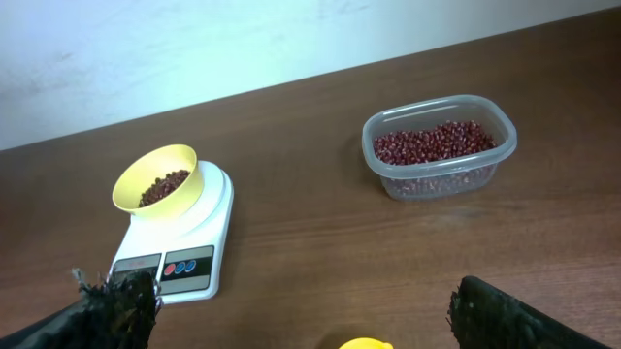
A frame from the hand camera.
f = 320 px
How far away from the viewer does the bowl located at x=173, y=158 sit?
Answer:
About 46.8 centimeters.
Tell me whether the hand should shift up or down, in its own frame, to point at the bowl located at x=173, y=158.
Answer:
Down.
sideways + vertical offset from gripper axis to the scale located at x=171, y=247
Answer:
Left: 17.7 centimeters; down: 18.3 centimeters.
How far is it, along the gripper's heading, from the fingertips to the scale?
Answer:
About 25.5 centimeters.
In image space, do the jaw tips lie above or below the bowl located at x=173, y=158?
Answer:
Below.
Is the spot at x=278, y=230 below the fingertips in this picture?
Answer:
No.
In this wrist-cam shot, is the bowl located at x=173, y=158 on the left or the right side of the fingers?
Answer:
Left.
